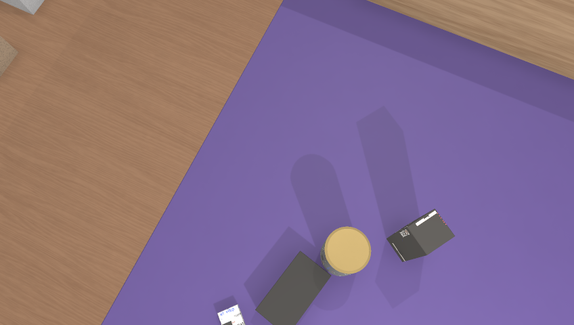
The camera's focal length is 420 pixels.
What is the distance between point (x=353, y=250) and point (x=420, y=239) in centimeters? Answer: 10
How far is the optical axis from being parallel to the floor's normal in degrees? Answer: 17
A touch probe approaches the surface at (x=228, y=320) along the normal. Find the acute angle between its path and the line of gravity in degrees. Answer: 0
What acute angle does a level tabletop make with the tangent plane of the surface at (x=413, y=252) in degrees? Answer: 90
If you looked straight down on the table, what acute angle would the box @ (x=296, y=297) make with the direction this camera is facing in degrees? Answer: 39
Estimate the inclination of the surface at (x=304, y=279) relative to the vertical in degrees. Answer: 90
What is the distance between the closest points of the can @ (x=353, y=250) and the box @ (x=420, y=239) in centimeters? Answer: 5
